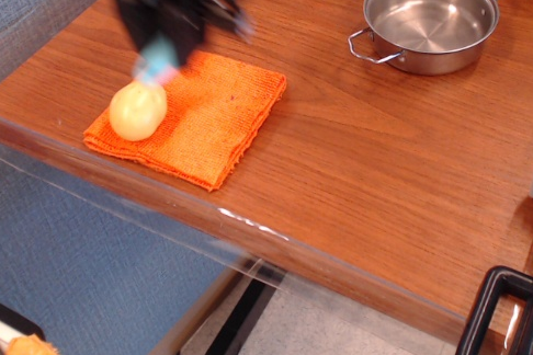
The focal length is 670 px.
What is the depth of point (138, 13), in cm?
37.2
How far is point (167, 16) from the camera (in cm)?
35.4
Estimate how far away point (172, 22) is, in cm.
35.6
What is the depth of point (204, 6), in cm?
35.5
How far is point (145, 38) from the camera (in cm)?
38.9
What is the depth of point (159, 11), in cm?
39.3
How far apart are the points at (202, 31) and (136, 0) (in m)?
0.044
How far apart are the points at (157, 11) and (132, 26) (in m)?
0.021
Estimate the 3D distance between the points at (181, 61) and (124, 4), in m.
0.045
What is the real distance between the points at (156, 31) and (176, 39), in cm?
3.7
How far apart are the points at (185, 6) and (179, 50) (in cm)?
3.5
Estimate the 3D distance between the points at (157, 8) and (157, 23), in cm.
1.0
